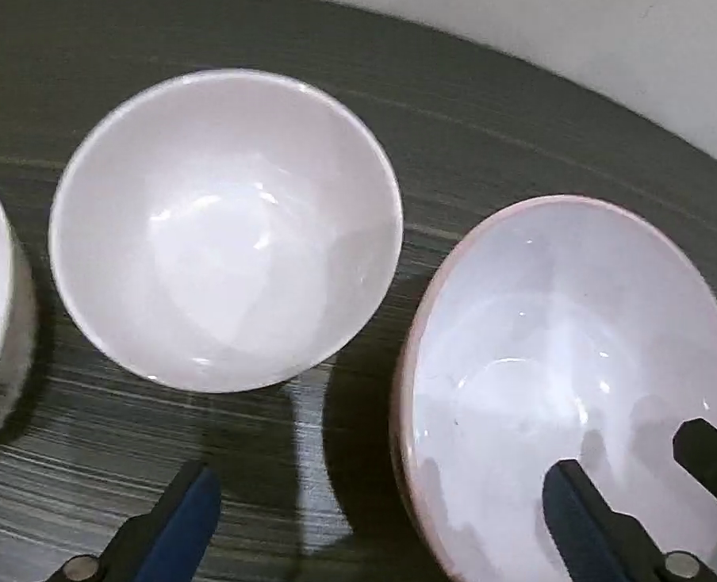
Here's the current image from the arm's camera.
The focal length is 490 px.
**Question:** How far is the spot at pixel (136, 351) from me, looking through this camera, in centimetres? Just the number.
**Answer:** 14.2

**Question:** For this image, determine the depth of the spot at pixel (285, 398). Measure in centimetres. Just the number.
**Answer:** 18.4

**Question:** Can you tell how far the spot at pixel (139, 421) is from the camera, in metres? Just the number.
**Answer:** 0.168

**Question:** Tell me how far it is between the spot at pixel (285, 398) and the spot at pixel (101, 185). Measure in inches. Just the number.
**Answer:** 4.1

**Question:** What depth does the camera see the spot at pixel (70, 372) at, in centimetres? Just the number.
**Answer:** 16.8

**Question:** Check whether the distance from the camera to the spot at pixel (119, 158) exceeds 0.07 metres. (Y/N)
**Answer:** Y

